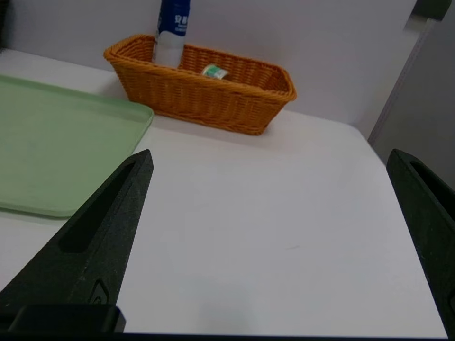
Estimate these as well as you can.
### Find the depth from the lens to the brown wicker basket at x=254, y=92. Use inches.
17.4

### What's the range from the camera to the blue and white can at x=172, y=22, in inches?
19.5

